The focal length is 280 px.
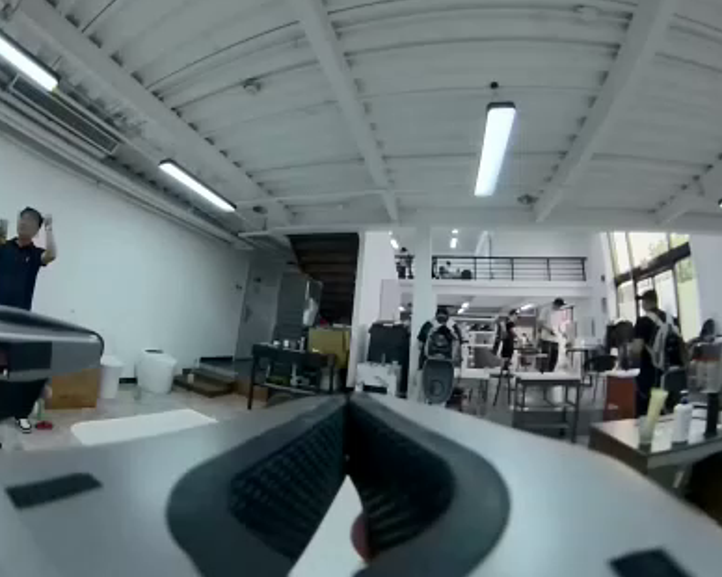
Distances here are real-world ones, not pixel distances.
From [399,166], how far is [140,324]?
3.84 meters

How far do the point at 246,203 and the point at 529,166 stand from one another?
3264 millimetres

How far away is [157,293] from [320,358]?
98.00 inches

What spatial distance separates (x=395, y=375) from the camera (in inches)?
117.27

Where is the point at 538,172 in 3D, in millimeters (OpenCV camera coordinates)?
(1848, -1155, 2471)

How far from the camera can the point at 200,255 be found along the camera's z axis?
4.10 metres

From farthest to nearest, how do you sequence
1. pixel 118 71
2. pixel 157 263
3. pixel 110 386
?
pixel 157 263
pixel 110 386
pixel 118 71

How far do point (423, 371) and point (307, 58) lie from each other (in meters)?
2.80

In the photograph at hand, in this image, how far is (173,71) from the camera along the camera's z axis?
4.820 feet

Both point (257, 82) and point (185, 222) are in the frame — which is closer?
point (257, 82)

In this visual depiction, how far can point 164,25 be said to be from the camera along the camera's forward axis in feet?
3.54

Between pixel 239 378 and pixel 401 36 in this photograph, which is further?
pixel 239 378

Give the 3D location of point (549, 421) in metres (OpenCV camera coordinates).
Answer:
(2.188, 1.603, 2.845)

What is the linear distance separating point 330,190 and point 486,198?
1.93 m

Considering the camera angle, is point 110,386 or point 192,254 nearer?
point 110,386

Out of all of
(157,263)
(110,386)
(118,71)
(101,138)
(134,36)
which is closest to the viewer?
(134,36)

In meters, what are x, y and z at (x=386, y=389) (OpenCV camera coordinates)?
(0.267, 1.083, 2.953)

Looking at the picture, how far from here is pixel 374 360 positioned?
11.758 feet

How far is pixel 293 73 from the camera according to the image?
1574mm

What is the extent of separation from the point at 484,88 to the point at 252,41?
1.59 meters

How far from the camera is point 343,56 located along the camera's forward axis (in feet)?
4.62

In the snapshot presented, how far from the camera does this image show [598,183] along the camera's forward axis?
244.2cm

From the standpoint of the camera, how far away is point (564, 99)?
4.932ft
